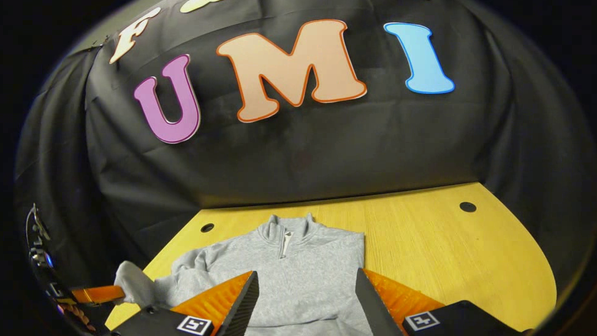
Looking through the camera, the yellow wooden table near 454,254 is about 273 millimeters away.
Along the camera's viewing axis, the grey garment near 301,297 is 280 millimeters out.
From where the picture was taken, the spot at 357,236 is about 394 millimeters away.
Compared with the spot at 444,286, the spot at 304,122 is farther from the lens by 336 millimeters.
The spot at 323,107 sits 527 millimeters from the camera.
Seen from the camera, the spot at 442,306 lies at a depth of 54 millimeters.
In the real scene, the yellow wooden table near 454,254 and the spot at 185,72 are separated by 870 millimeters, point to point.
